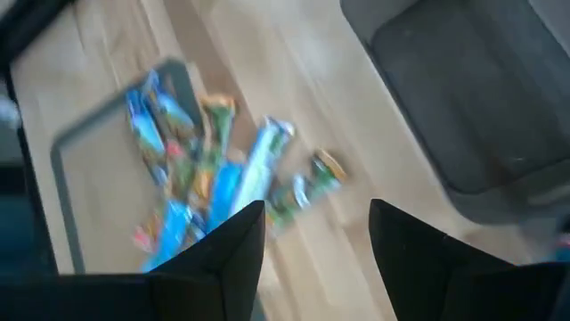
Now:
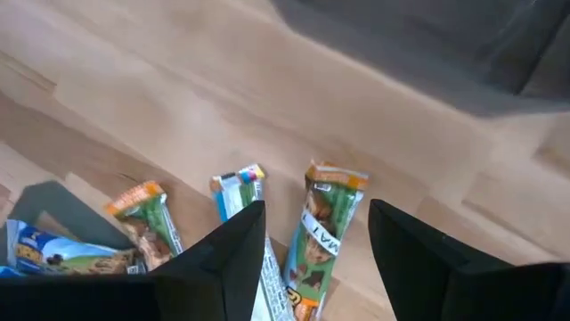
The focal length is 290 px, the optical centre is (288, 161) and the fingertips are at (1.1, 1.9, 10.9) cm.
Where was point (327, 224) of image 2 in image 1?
[307, 187]
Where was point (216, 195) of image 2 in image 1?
[259, 128]
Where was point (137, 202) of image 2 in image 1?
[218, 105]
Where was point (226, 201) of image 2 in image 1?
[262, 135]
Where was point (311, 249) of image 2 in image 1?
[290, 196]
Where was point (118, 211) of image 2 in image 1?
[205, 103]
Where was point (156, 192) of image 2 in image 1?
[231, 105]
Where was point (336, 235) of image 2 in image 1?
[308, 197]
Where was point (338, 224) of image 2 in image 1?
[313, 191]
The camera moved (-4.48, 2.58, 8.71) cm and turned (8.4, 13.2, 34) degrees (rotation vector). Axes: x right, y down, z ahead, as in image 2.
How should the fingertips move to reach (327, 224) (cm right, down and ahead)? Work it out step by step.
Match in image 1: (307, 187)
Lens distortion: small
Corrected for the turn = (307, 187) rotated by (-8.4, -13.2, -34) degrees = (268, 233)
Parallax in x = 268 - 327 = -59 px
Pixels from centre = 268 - 288 = -20 px
Depth = (focal length · move right - pixels from centre · move ahead) / parallax = (290 · (-4.48) - (-20) · 8.71) / (-59) = (-1299.2 - (-174.2)) / (-59) = -1125 / (-59) = 19.1 cm
Right of the camera = (x - centre x) · depth / focal length = (327 - 288) · 19.1 / 290 = 2.6 cm
Down from the camera = (y - centre y) · depth / focal length = (224 - 161) · 19.1 / 290 = 4.1 cm
From the fingertips = (right, down, depth) - fingertips = (2.6, 4.1, 19.1) - (1.1, 1.9, 10.9) = (1.5, 2.2, 8.2) cm
Between the fingers? no
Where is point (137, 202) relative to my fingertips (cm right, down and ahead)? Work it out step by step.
Match in image 1: (218, 105)
Lens distortion: small, but the point shifts too little to triangulate reliably
Depth by eye ≈ 21.5 cm
Right of the camera = (x - centre x) · depth / focal length = (137 - 288) · 21.5 / 290 = -11.2 cm
Down from the camera = (y - centre y) · depth / focal length = (202 - 161) · 21.5 / 290 = 3.0 cm
From the fingertips = (right, down, depth) - fingertips = (-11.2, 3.0, 21.5) - (1.1, 1.9, 10.9) = (-12.3, 1.1, 10.6) cm
Between the fingers? no
